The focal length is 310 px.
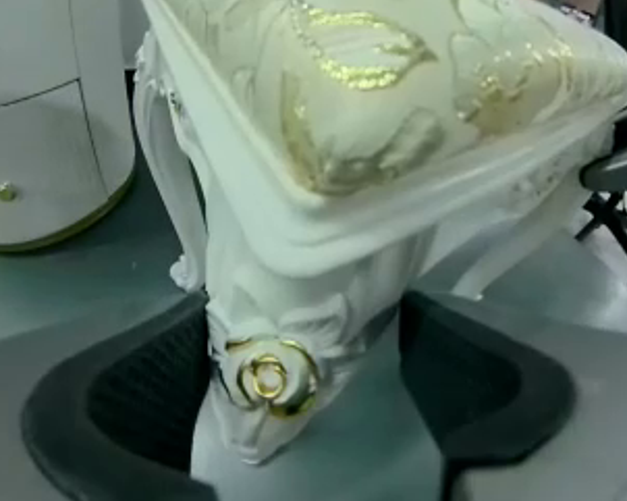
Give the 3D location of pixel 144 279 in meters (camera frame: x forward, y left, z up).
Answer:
(0.472, 0.260, -0.057)

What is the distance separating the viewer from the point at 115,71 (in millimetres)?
385

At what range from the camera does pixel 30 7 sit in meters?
0.201

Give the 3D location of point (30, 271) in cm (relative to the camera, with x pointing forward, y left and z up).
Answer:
(42.5, 45.4, -6.8)

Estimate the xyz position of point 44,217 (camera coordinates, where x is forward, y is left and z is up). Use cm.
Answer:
(40.0, 41.1, 2.1)

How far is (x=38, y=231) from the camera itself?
41.0 cm

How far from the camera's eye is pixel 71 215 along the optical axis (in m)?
0.436

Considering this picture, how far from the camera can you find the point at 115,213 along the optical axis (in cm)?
52.4

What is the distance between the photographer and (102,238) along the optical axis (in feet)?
1.618

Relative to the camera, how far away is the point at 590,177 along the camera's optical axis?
222 mm

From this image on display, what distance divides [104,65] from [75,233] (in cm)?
28.9

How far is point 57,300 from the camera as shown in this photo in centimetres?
41.5

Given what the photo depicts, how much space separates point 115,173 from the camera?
49.3 centimetres

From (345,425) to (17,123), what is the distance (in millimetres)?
552
